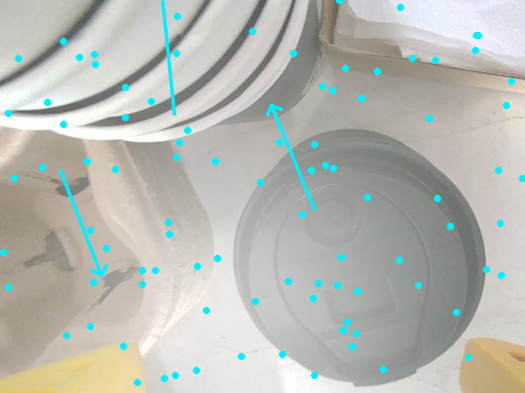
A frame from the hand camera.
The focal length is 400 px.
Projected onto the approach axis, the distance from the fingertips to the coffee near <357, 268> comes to 4.1 cm.
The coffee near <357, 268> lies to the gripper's right.
